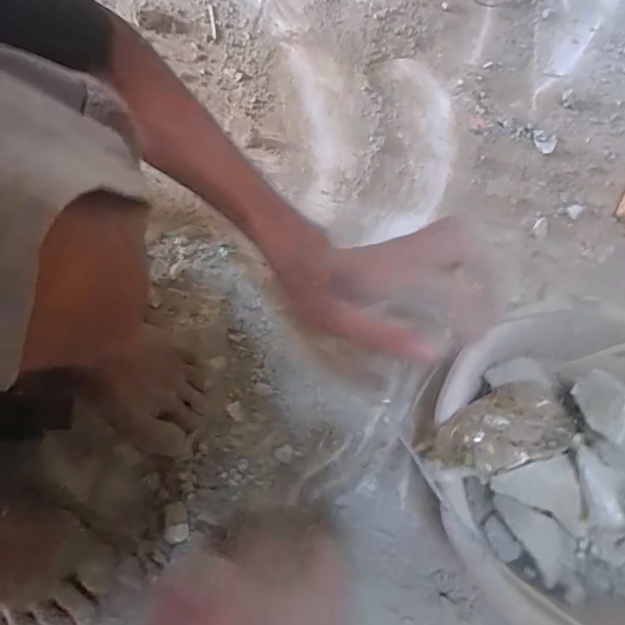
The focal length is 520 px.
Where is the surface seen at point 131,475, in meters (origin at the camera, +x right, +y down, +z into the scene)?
(-0.172, 0.155, 0.549)

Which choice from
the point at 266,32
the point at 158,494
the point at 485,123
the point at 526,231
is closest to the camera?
the point at 158,494

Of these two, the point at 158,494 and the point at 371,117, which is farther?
the point at 371,117

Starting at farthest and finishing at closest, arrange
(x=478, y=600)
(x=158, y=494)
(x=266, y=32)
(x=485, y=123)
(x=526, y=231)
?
(x=266, y=32) → (x=485, y=123) → (x=526, y=231) → (x=158, y=494) → (x=478, y=600)

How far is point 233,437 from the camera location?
1.797 feet

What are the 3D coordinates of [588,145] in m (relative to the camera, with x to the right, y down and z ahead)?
(0.365, -0.220, 0.632)

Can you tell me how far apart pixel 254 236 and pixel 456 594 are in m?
0.359

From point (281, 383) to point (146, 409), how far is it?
134 millimetres

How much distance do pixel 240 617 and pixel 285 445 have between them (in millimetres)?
213

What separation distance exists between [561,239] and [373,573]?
1.364ft

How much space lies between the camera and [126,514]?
0.529 m

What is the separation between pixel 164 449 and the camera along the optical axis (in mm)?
542

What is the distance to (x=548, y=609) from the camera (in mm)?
343

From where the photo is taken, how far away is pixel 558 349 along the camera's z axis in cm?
43.4

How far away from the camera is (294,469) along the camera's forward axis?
1.753ft

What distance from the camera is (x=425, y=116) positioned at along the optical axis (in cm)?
66.8

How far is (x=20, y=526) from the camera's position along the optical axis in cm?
52.3

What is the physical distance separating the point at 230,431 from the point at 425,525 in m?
0.210

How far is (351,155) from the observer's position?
2.144ft

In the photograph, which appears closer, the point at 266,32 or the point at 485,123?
the point at 485,123

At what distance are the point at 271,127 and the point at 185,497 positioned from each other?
0.448 metres

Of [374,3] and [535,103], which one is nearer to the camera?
[535,103]

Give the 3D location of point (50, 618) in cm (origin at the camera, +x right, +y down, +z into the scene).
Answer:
(-21.7, 25.6, 49.9)
